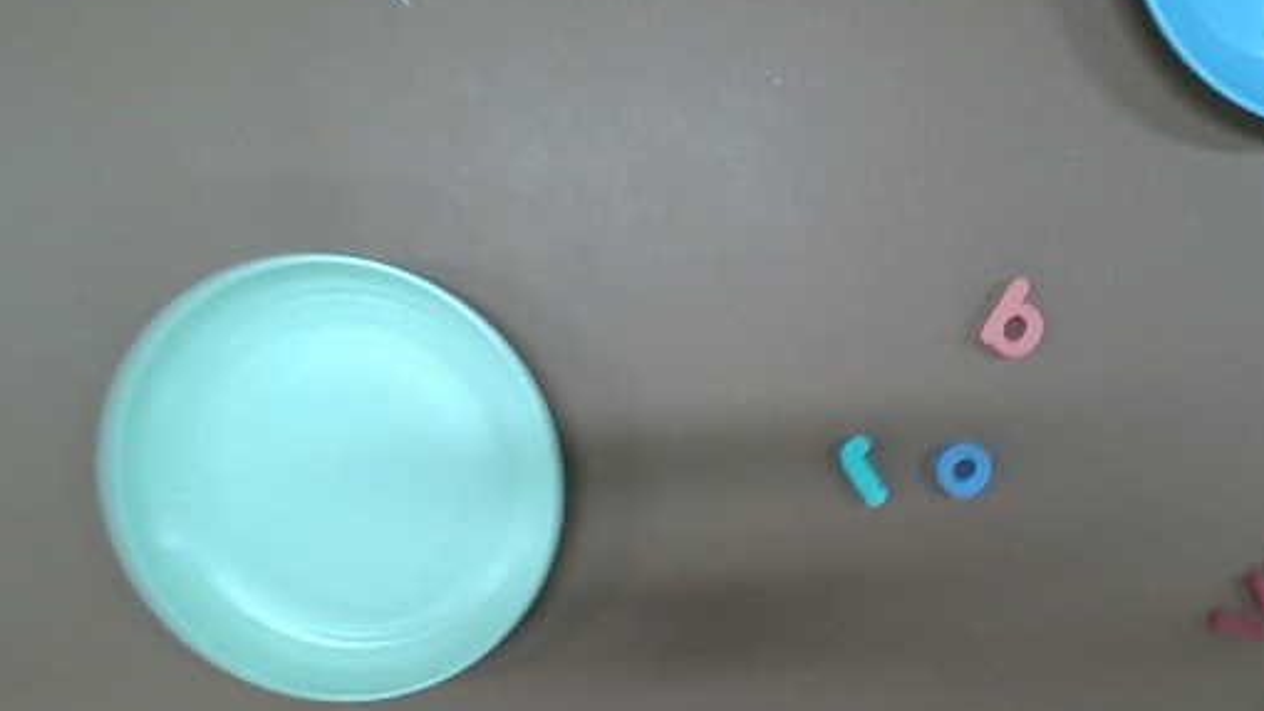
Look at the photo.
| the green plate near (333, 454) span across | 199 millimetres. |
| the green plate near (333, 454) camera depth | 433 millimetres. |
